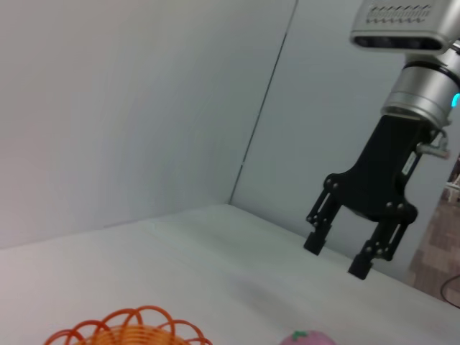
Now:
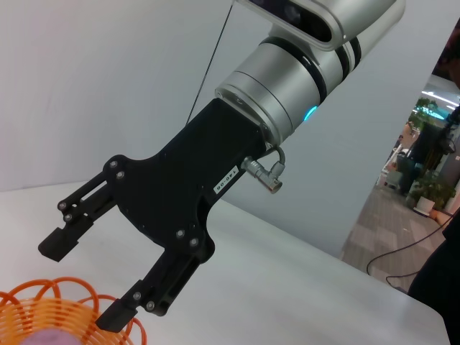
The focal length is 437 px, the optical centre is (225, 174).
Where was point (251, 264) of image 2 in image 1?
[313, 290]
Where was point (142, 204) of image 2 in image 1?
moved
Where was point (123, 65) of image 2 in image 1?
[185, 110]
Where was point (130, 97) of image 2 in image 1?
[191, 137]
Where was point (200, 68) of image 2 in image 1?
[253, 104]
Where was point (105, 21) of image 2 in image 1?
[167, 74]
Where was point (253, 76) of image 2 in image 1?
moved
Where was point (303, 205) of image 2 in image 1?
[363, 229]
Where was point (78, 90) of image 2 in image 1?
[147, 136]
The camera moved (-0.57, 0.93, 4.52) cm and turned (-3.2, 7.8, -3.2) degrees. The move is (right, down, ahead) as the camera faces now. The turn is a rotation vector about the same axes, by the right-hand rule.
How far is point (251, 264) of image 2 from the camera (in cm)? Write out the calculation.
In image 1: (313, 290)
Lens distortion: small
Corrected for the turn = (313, 290) rotated by (3.2, -7.8, 3.2) degrees = (246, 265)
Disparity in x = 246 - 251 = -5 px, too small to triangulate
Depth: about 60.9 cm
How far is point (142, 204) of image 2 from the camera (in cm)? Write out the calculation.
In image 1: it moved, so can't triangulate
Depth: about 23.2 cm
